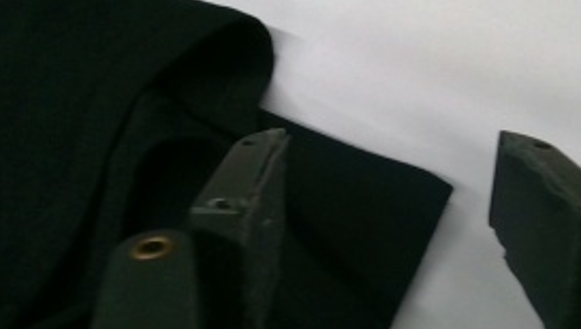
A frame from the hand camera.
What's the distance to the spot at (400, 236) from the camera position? The range from the camera to the spot at (400, 236) is 0.153 m.
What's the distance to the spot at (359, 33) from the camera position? The range from the camera to the spot at (359, 33) is 0.195 m.
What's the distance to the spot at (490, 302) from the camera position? The range from the camera to the spot at (490, 302) is 0.139 m.
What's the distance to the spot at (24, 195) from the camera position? The range from the camera to the spot at (24, 195) is 0.181 m.
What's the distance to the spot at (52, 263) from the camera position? The range from the camera to the spot at (52, 263) is 0.169 m.
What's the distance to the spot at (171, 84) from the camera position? The range from the camera to the spot at (171, 84) is 0.179 m.
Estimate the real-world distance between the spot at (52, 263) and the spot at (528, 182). The spot at (52, 263) and the spot at (528, 182) are 0.154 m apart.
